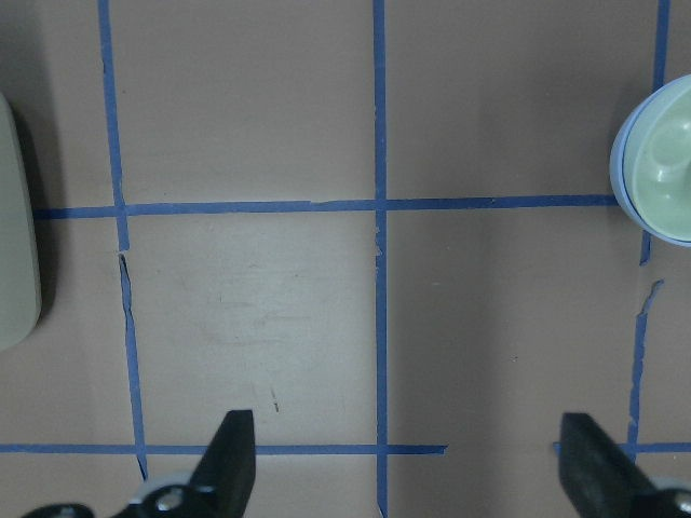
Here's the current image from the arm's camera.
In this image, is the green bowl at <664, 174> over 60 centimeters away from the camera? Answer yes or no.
No

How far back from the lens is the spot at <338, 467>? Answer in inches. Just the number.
19.8

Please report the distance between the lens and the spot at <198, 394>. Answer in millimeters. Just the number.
499

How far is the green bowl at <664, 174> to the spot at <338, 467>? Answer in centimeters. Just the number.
40.6

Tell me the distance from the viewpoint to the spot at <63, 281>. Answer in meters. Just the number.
0.486

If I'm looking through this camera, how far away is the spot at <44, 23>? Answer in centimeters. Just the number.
44.9

